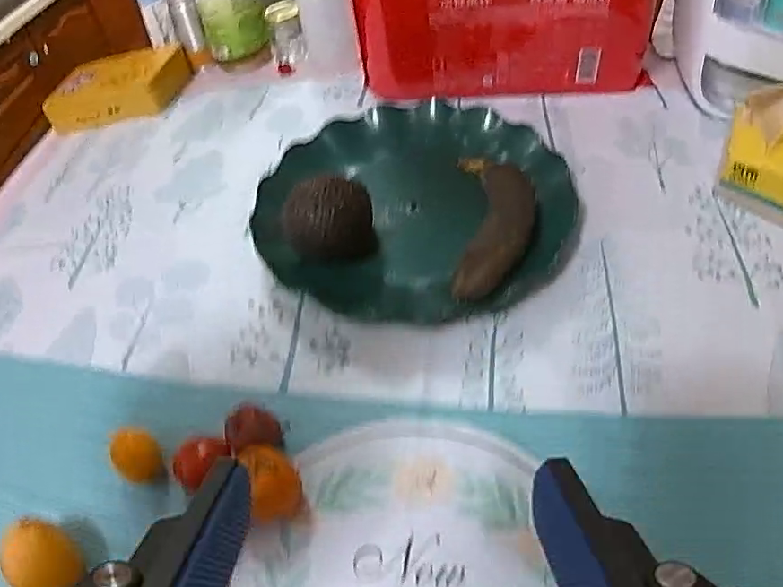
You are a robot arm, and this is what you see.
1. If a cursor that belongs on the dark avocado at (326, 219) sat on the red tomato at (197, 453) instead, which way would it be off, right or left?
left
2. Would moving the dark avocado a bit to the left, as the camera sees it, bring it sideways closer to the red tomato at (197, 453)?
yes
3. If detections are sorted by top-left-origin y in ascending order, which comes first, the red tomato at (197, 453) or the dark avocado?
the dark avocado
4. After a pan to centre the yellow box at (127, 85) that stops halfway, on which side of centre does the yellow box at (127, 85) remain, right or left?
left
